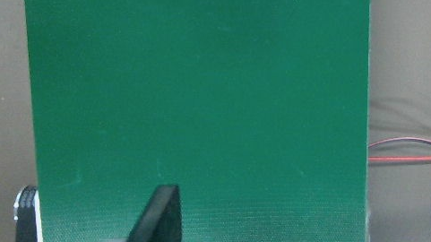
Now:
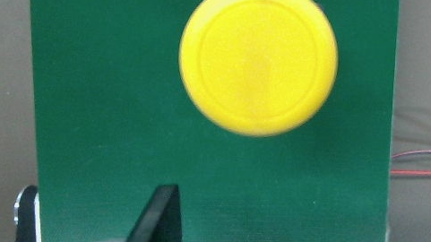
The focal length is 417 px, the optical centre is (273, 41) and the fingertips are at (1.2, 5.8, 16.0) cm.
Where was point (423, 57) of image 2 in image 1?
[397, 50]
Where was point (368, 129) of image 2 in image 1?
[344, 119]
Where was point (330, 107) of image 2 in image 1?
[309, 100]
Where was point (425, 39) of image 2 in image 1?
[399, 32]
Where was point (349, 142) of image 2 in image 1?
[327, 132]
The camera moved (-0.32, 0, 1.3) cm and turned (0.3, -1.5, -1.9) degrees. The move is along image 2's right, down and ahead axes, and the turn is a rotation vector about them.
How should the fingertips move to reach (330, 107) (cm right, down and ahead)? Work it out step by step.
Same point in image 1: (309, 100)
Lens distortion: small, but the parallax is too slight for a reliable depth
Estimated depth ≈ 17.4 cm
Right of the camera = (x - centre x) × depth / focal length = (330 - 273) × 17.4 / 417 = 2.4 cm
Down from the camera = (y - centre y) × depth / focal length = (107 - 41) × 17.4 / 417 = 2.8 cm
Offset = (right, down, depth) - fingertips = (2.4, 2.8, 17.4) - (1.2, 5.8, 16.0) = (1.2, -3.0, 1.4) cm
Between the fingers? no
